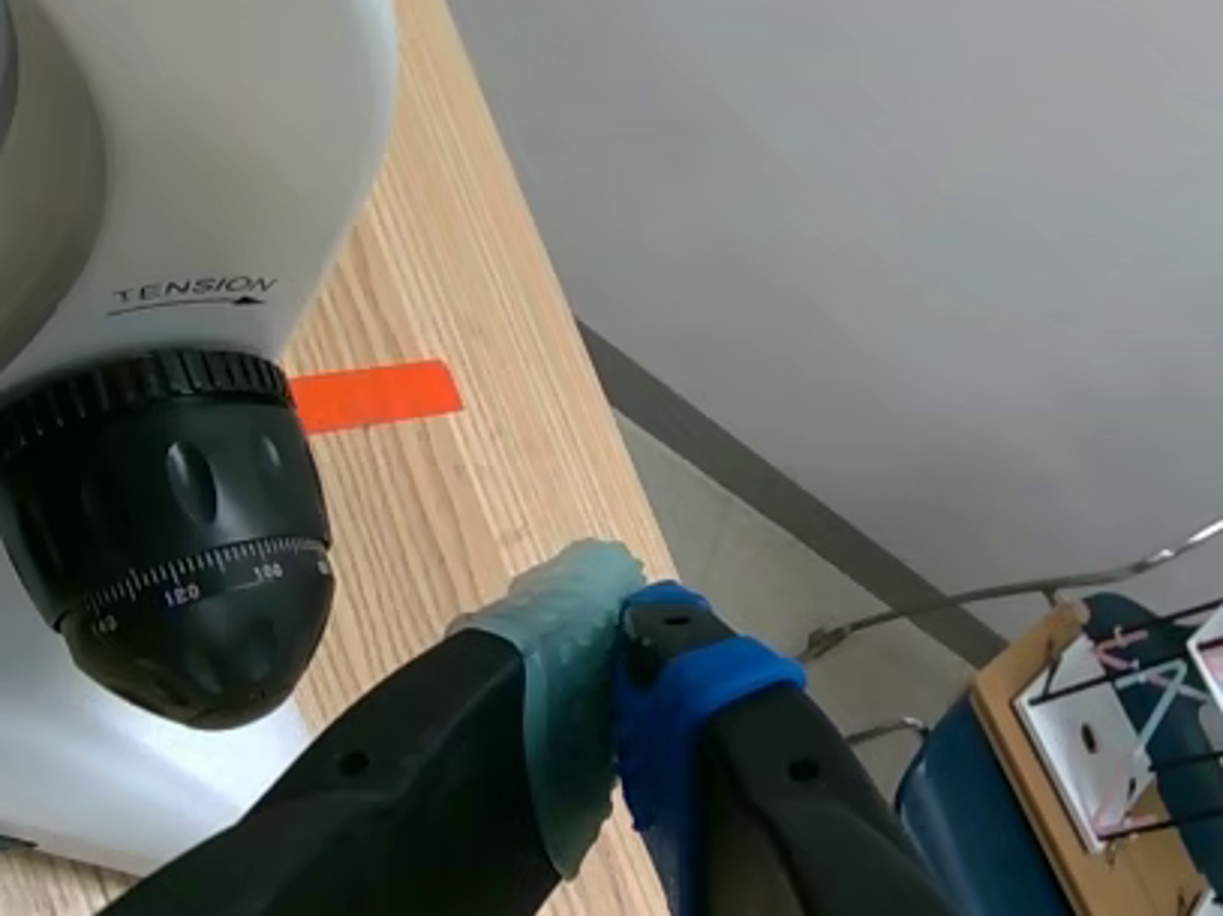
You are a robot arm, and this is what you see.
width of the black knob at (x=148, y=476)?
around 2 inches
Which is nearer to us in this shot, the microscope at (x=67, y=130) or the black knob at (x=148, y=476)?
the microscope
